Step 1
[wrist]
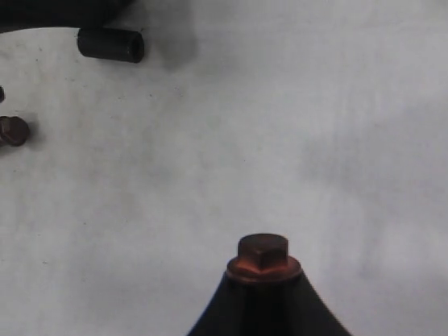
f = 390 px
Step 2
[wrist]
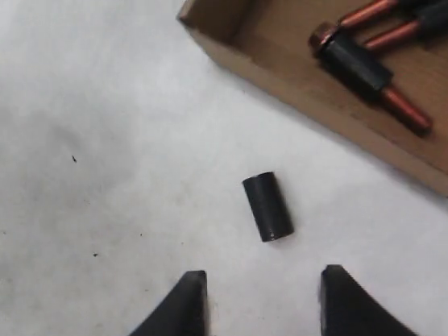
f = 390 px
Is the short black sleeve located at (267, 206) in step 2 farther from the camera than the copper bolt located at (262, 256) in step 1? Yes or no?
Yes
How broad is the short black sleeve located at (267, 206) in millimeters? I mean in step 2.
17 mm
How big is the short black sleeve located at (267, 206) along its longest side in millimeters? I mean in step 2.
33 mm
